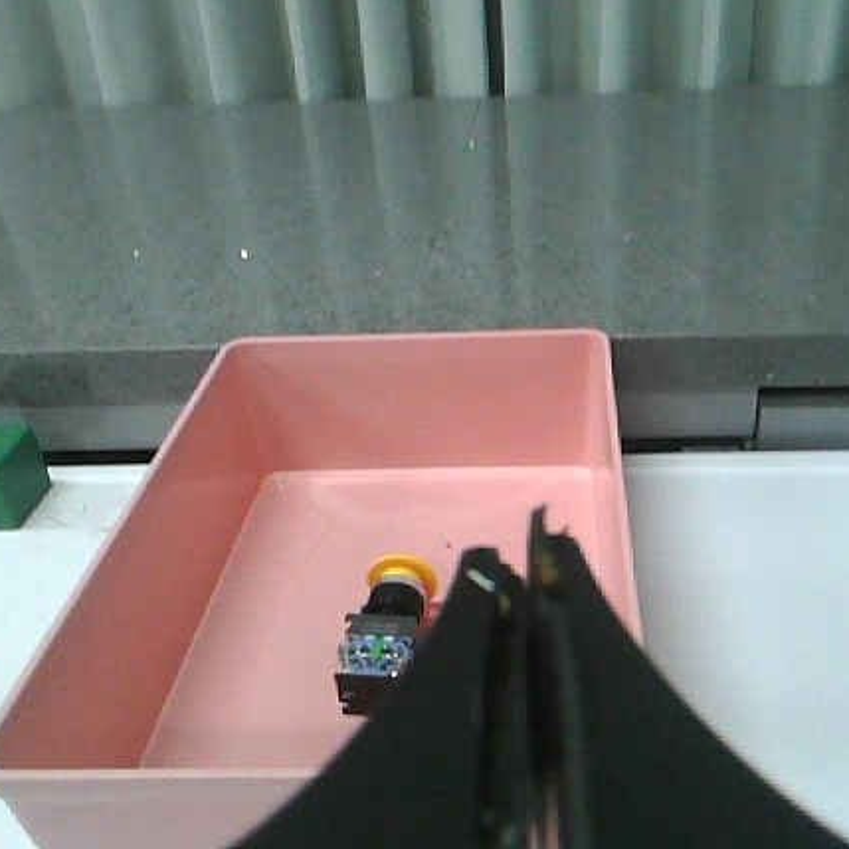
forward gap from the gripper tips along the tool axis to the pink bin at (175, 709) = 289 millimeters
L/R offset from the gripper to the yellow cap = left 61 millimeters
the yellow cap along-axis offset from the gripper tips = 344 millimeters
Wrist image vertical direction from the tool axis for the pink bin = down
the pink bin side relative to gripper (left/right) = left
